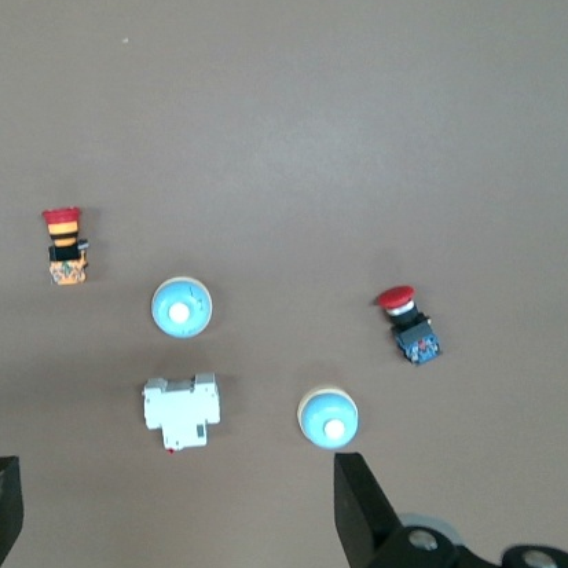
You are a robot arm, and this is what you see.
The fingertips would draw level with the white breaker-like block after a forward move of 37.6 cm.
